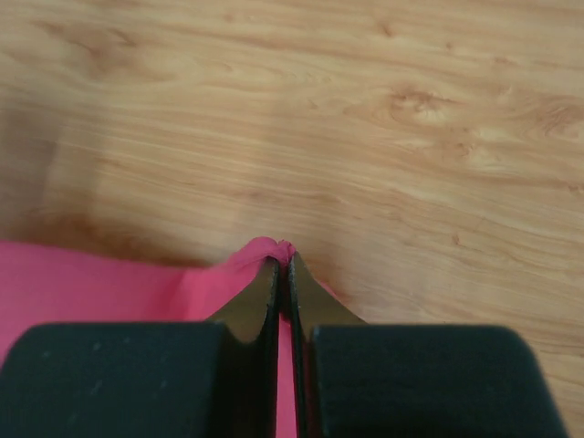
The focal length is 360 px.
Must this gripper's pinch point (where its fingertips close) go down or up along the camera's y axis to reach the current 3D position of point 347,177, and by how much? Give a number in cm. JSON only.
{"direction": "up", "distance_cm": 5.5}

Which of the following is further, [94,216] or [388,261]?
[94,216]

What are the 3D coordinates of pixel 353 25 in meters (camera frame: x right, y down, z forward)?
(0.060, -0.176, 0.320)

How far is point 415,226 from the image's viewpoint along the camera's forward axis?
29.6 centimetres

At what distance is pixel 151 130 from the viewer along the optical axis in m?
0.34

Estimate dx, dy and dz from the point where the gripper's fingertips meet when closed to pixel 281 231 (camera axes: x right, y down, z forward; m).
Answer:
(-0.005, -0.008, 0.164)

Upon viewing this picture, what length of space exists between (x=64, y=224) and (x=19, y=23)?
22.8 centimetres

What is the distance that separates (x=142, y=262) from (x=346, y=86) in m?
0.25

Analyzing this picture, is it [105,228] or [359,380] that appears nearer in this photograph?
[359,380]

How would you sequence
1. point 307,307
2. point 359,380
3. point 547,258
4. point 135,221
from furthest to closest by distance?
point 135,221
point 547,258
point 307,307
point 359,380

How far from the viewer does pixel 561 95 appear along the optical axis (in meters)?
0.29

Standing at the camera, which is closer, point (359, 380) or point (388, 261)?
point (359, 380)

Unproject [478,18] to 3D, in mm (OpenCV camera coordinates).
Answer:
(166, -173, 304)

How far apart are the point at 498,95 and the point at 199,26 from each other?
28.2 cm

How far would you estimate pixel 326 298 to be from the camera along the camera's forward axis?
99mm

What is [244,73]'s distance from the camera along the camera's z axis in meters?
0.33

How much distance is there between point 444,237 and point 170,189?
0.25 m

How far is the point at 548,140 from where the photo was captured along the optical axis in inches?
11.25

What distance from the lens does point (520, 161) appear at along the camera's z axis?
0.29 meters

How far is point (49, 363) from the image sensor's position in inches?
1.26

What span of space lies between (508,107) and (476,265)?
0.446 ft

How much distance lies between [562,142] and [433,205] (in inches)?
4.50

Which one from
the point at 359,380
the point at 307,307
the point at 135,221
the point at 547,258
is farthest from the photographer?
the point at 135,221

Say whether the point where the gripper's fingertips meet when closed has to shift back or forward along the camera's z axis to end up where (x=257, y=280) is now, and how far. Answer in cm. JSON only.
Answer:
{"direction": "back", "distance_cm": 3.4}

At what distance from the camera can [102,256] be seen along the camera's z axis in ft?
1.10

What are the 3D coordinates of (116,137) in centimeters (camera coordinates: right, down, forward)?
(-16.9, -7.9, 34.6)

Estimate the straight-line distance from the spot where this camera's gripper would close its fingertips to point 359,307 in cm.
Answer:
17.0
